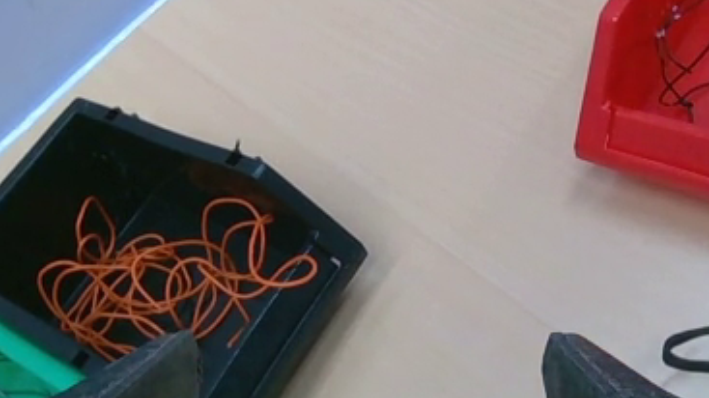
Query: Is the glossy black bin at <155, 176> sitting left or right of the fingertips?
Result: Left
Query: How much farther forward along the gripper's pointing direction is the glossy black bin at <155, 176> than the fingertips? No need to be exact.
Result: 0.22 meters
